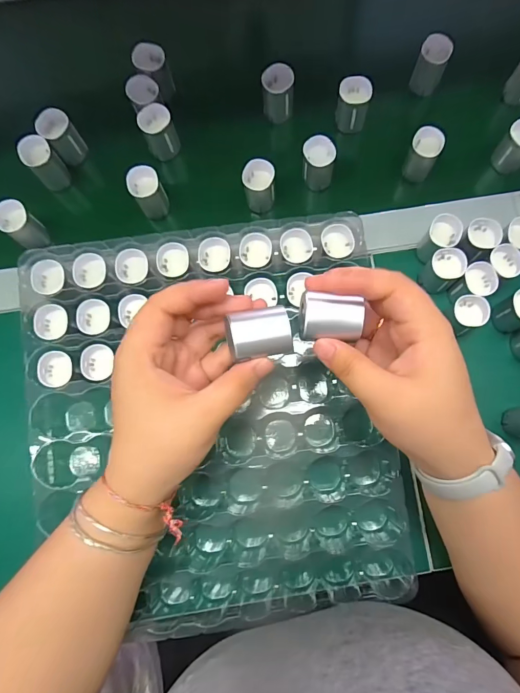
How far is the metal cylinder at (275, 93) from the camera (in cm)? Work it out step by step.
Opposite edges: (277, 62), (277, 124)
Physical size: about 6.1 cm
Size in the image = 124 - 62 = 62 px
Focal length: about 370 px
Distance from the camera = focal length * physical size / size in the image = 370 * 6.1 / 62 = 36.4 cm
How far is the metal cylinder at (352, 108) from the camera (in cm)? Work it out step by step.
Opposite edges: (357, 75), (350, 134)
Physical size: about 5.8 cm
Size in the image = sqrt((357 - 350)^2 + (134 - 75)^2) = 59 px
Distance from the camera = focal length * physical size / size in the image = 370 * 5.8 / 59 = 36.4 cm
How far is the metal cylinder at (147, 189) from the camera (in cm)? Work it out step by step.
Opposite edges: (135, 165), (160, 220)
Physical size: about 5.8 cm
Size in the image = sqrt((160 - 135)^2 + (220 - 165)^2) = 60 px
Distance from the camera = focal length * physical size / size in the image = 370 * 5.8 / 60 = 35.8 cm
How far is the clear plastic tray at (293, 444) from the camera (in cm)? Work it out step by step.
Opposite edges: (181, 230), (239, 628)
Physical size: about 35.5 cm
Size in the image = sqrt((239 - 181)^2 + (628 - 230)^2) = 402 px
Distance from the camera = focal length * physical size / size in the image = 370 * 35.5 / 402 = 32.7 cm
